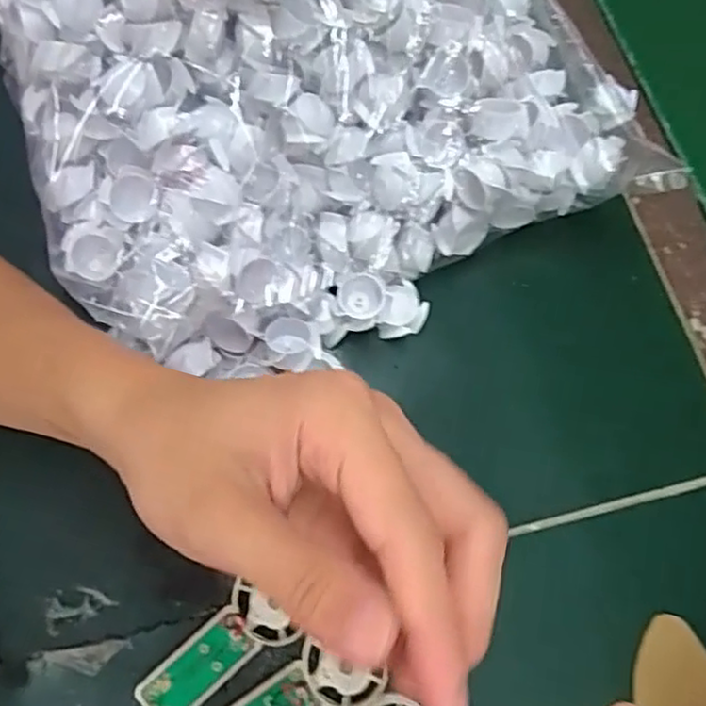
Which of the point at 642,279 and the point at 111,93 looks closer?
the point at 111,93

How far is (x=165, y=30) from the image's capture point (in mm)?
321

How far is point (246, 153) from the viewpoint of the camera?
0.33 metres

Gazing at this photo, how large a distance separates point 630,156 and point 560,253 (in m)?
0.07

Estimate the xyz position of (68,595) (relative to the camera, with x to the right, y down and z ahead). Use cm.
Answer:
(-14.1, 11.7, 33.9)

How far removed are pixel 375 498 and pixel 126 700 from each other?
22.1 centimetres

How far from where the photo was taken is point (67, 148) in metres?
0.34

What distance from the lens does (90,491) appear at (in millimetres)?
357

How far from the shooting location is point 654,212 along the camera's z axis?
1.410ft

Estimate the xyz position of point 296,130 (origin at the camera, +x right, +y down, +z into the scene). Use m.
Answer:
(-0.030, -0.117, 0.345)

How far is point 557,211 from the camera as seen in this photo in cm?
39.2

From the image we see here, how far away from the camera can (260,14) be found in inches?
13.01

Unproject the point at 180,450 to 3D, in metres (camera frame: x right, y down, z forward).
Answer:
(-0.051, 0.027, 0.201)

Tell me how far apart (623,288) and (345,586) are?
0.986ft

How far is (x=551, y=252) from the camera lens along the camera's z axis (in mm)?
418

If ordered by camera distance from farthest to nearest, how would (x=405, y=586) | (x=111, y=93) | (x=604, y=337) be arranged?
(x=604, y=337) > (x=111, y=93) > (x=405, y=586)

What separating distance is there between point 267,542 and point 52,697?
21.3 centimetres

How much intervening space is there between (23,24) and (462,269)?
10.62 inches

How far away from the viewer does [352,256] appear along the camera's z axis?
0.36 meters

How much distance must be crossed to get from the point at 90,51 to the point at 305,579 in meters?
0.29

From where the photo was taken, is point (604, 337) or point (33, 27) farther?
point (604, 337)

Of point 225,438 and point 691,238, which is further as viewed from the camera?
point 691,238

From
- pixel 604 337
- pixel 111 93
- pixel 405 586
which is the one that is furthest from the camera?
pixel 604 337
